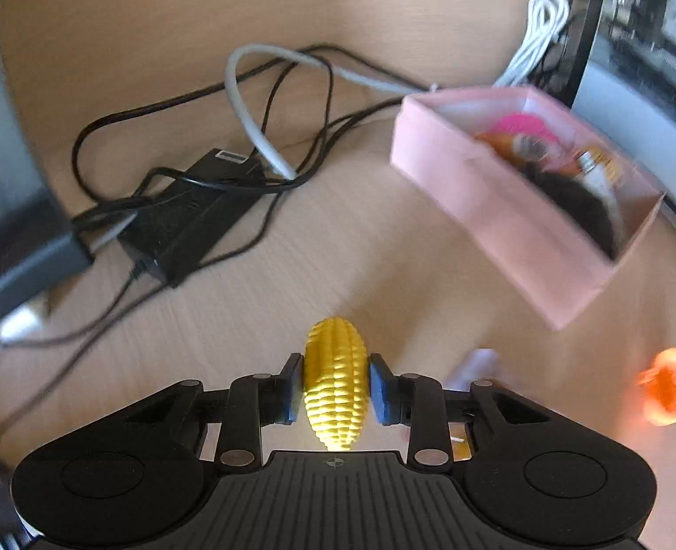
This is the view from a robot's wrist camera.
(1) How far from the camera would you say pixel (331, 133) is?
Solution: 0.301 metres
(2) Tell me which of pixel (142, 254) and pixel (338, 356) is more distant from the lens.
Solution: pixel (142, 254)
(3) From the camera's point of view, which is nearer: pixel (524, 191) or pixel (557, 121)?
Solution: pixel (524, 191)
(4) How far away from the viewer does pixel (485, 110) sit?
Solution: 0.270 metres
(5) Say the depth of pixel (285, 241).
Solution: 0.229 metres
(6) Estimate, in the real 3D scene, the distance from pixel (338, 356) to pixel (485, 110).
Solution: 0.279 metres
